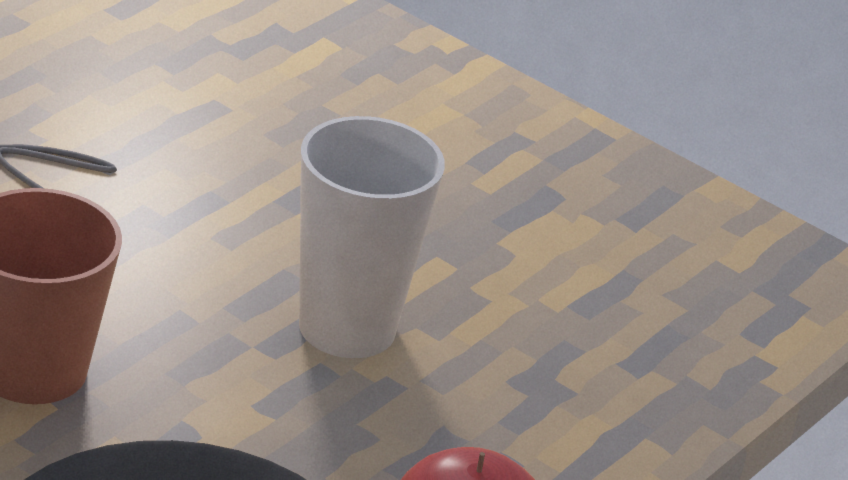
Input: How far off is point (323, 327) from whoever took this picture, in metres? Reply in plain English.
Output: Point (323, 327) has a depth from the camera of 1.40 m.
Input: What's farther from the viewpoint: point (491, 21) or the cup at (362, 229)? Reply in plain English.
Output: Of point (491, 21) and the cup at (362, 229), the one with the larger depth is point (491, 21).
Input: Give the 3D distance separating point (172, 320) and the cup at (362, 229). Use metres. Reply in plain English.
Output: The distance from point (172, 320) to the cup at (362, 229) is 0.13 m.
Input: How far does the camera sit from point (367, 254), in metres? Reply in plain English.
Output: The distance between the lens and point (367, 254) is 1.36 m.
